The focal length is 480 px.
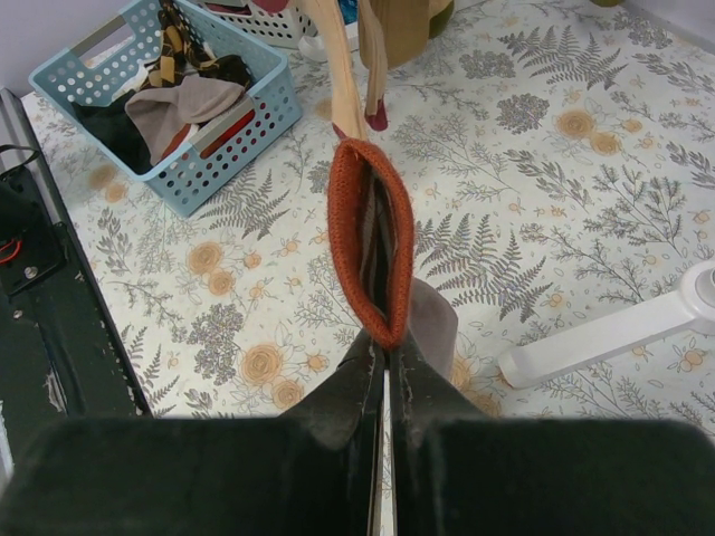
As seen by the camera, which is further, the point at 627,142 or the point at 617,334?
the point at 627,142

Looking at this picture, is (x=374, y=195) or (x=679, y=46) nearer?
(x=374, y=195)

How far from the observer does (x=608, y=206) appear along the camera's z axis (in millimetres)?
456

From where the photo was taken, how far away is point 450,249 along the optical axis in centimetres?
47.2

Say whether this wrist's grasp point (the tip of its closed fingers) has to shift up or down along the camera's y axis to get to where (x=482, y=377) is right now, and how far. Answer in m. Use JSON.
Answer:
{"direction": "down", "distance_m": 0.074}

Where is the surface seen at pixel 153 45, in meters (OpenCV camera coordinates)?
(-0.287, -0.315, 0.703)

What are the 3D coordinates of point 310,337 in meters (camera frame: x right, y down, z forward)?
(-0.044, 0.066, 0.462)

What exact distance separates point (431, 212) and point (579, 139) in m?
0.18

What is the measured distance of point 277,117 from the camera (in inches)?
22.61

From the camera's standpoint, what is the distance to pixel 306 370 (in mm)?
447

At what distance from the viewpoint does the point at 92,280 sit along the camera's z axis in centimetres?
56.1

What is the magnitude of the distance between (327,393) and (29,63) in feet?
3.01

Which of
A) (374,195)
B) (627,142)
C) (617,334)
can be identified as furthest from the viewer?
(627,142)

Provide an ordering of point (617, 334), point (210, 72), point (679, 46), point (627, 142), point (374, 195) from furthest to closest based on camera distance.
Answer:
1. point (210, 72)
2. point (679, 46)
3. point (627, 142)
4. point (617, 334)
5. point (374, 195)

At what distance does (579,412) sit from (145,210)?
51.4cm

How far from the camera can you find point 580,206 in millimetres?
463

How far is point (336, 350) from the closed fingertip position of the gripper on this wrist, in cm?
30.7

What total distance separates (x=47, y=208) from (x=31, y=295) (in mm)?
128

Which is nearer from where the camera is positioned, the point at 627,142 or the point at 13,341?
the point at 627,142

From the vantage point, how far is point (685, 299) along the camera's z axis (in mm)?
372

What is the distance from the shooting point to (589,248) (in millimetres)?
440

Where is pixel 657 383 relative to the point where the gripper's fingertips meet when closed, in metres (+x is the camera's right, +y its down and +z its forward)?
(0.233, 0.073, 0.222)

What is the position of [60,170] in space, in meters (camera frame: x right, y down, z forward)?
(-0.390, -0.129, 0.662)

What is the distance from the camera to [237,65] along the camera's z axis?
628 millimetres

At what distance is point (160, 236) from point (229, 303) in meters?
0.14

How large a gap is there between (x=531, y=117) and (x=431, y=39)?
0.19m

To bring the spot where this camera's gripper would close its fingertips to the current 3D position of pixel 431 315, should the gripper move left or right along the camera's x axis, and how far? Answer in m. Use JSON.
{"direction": "right", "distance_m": 0.033}
